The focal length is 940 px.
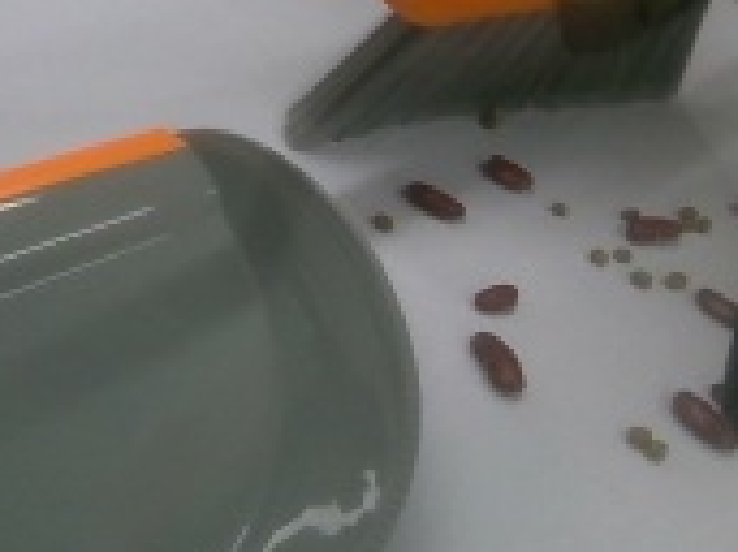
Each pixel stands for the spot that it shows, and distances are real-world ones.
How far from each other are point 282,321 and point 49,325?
0.054 m

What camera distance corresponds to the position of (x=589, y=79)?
318 mm

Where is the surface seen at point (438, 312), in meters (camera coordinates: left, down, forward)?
(-0.016, 0.009, 0.242)

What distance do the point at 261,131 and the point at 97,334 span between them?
9.5cm

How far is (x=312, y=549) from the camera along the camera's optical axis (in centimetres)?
18.6

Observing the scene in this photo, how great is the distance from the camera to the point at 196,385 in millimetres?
205

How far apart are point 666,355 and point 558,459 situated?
4.9 cm

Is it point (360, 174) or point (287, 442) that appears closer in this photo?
point (287, 442)

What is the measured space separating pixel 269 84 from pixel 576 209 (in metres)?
0.100

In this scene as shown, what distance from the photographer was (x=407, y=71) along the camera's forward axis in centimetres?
27.6

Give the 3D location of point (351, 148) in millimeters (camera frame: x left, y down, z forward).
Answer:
(6, -38, 281)

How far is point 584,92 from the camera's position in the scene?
32.1 cm

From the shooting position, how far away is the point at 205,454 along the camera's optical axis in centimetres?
19.4

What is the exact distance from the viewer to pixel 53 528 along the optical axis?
0.571 ft

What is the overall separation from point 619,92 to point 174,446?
0.206 m

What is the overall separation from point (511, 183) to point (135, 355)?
0.423ft

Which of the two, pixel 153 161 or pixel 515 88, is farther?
pixel 515 88

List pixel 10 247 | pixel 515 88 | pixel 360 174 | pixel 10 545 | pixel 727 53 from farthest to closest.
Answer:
pixel 727 53
pixel 515 88
pixel 360 174
pixel 10 247
pixel 10 545

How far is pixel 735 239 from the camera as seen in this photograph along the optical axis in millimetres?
291

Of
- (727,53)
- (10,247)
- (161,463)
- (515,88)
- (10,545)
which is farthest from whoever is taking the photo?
(727,53)

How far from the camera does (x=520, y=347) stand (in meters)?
0.239

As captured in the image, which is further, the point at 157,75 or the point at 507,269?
the point at 157,75

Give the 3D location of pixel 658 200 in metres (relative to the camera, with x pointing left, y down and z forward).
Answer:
(-0.084, -0.023, 0.296)
